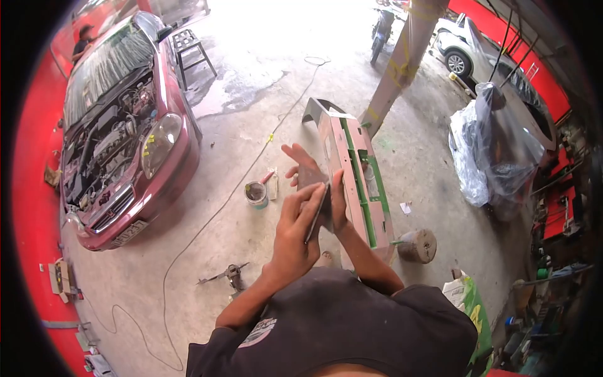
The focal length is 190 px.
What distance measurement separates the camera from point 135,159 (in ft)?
2.866

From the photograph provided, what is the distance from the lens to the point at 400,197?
1.793m

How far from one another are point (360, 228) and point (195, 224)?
1411mm

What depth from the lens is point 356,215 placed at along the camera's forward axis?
91.6cm

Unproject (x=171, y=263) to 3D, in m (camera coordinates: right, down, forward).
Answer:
(-1.219, 0.642, 1.338)

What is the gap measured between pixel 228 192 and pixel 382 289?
1.558 m

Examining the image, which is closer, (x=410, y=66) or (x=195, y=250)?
(x=410, y=66)

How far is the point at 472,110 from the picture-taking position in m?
2.376

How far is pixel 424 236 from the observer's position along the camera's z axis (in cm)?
136.1

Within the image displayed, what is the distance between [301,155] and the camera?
0.343m

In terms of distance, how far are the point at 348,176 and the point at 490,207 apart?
345.1 cm

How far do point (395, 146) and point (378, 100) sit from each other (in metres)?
1.235

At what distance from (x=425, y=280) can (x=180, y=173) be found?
7.501ft

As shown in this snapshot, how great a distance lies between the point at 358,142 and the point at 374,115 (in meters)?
0.243

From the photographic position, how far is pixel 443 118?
275.7 centimetres

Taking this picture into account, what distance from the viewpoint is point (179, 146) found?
1.097 m

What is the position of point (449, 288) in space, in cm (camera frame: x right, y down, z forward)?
(96.9, 65.7, 93.0)

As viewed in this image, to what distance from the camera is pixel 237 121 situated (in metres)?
1.880

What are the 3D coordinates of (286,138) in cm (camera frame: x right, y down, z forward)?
(-20.5, -53.4, 186.4)
